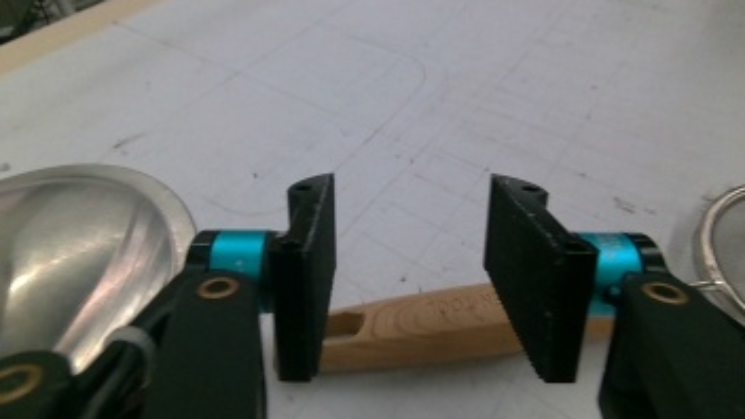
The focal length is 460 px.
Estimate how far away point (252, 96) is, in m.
0.257
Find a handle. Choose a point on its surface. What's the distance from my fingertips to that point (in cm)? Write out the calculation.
Where the fingertips would meet: pixel (407, 221), depth ≈ 11.4 cm
Handle: pixel (439, 326), depth ≈ 13.8 cm
Ahead = object depth − fingertip depth = 13.8 − 11.4 = 2.4 cm
Right of the fingertips ≈ 1.2 cm
Down from the fingertips ≈ 3.4 cm
Straight-line distance = √(ahead² + right² + down²) = √(2.4² + 1.2² + 3.4²) = 4.3 cm
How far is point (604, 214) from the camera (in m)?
0.185
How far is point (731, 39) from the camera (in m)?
0.272
